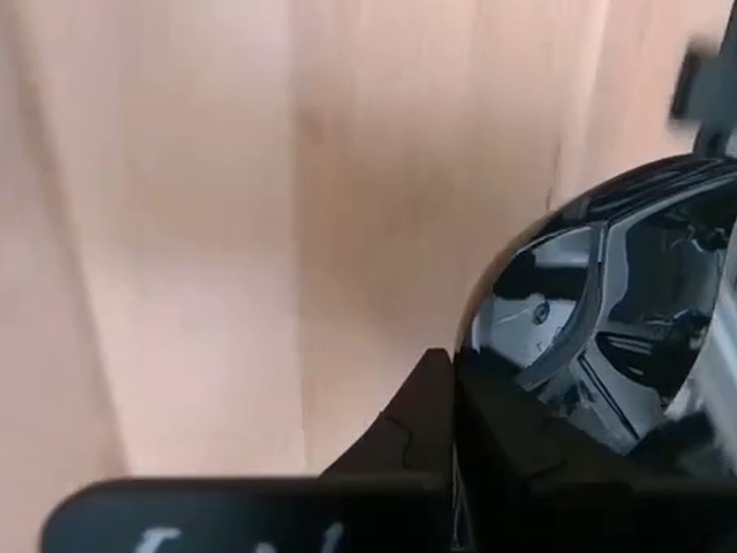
What distance separates the spot at (x=267, y=177) from the shiny black plate located at (x=613, y=298)?
a. 8.0 centimeters
b. 3.9 centimeters
c. 16.2 centimeters
d. 1.9 centimeters
a

What distance separates the spot at (x=104, y=105) from the spot at (x=506, y=232)?
a. 17.1 centimeters
b. 6.9 centimeters
c. 10.9 centimeters
c

What distance separates the spot at (x=41, y=414) from the spot at (x=76, y=380)?
1.0 centimeters.

What distance separates the spot at (x=37, y=476) from the spot at (x=256, y=262)?
a. 14.7 centimeters
b. 6.9 centimeters
b

How far into the scene is the shiny black plate located at (x=613, y=298), counting from the camera?
a. 21.9 centimeters
b. 45.0 centimeters
c. 10.7 centimeters
d. 92.3 centimeters
c

Is the spot at (x=256, y=262) farther from the camera than the spot at (x=506, y=232)?
a. No
b. Yes
a

